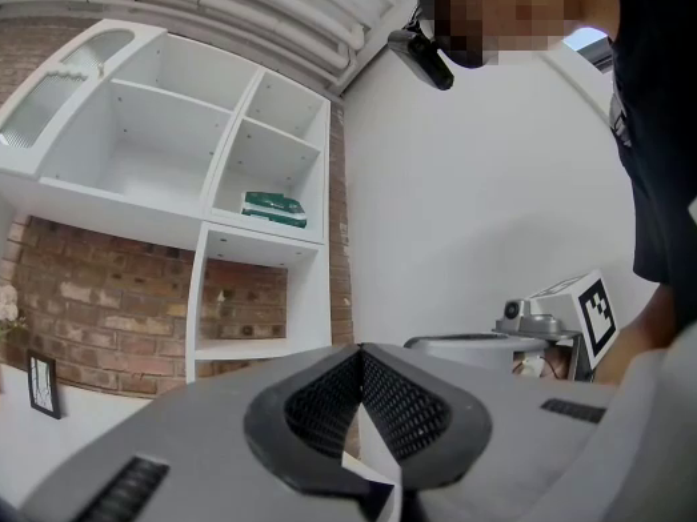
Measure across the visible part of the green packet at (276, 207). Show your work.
True span ≈ 15.7 cm
Endpoints: (242, 201), (304, 213)
Apparent span = √((304 - 242)² + (213 - 201)²) = 63 px
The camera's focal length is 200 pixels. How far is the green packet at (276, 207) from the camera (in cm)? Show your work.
Distance = focal length · true span / apparent span = 200 · 15.7 / 63 = 49.8 cm
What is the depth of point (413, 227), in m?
0.72
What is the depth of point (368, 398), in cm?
9.4
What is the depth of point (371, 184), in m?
0.96
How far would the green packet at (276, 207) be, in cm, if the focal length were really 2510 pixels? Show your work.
Distance = focal length · true span / apparent span = 2510 · 15.7 / 63 = 625.5 cm
